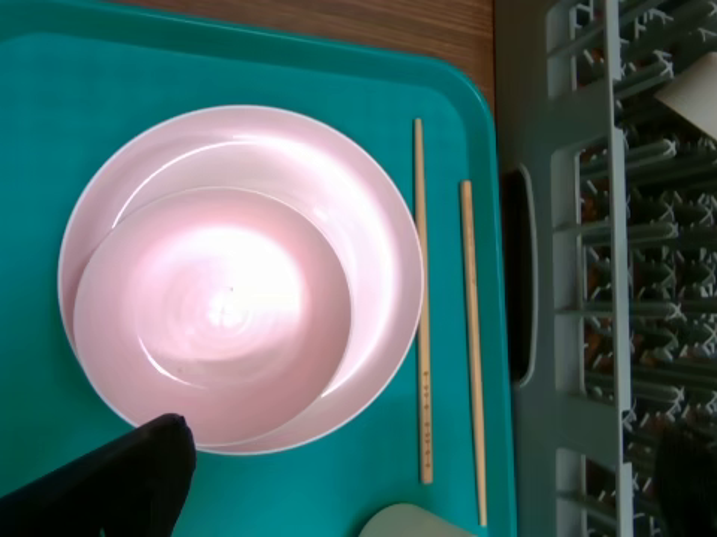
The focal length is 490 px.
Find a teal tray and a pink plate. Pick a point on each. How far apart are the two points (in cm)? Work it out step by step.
Teal tray: at (73, 72), depth ≈ 24.2 cm
Pink plate: at (212, 318), depth ≈ 26.2 cm
Difference in the image plane ≈ 14.1 cm
Depth difference = 26.2 - 24.2 = 2.0 cm
Distance = √(difference in the image plane² + depth difference²) = √(14.1² + 2.0²) = 14.2 cm
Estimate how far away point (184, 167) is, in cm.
25.7
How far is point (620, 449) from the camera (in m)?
0.266
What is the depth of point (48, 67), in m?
0.238
